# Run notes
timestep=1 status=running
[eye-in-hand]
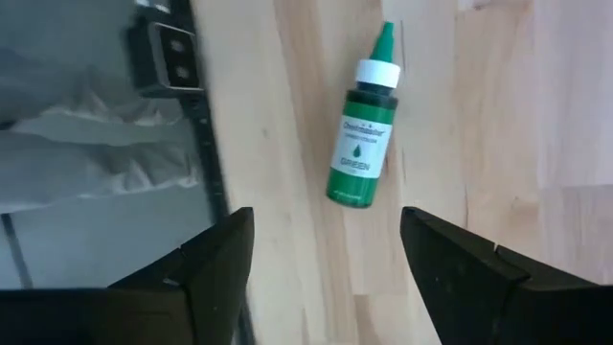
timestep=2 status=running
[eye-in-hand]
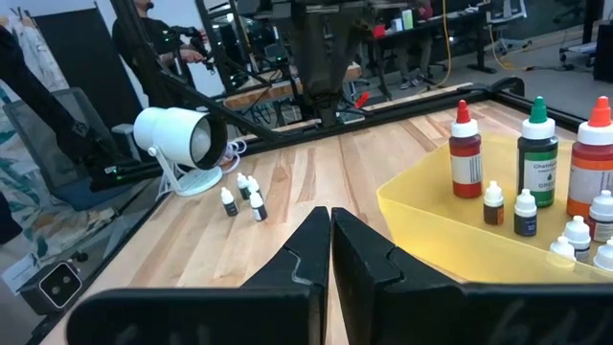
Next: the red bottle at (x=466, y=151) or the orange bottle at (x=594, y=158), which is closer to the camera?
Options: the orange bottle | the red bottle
the orange bottle

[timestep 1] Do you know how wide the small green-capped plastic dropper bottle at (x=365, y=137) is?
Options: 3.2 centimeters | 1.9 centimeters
3.2 centimeters

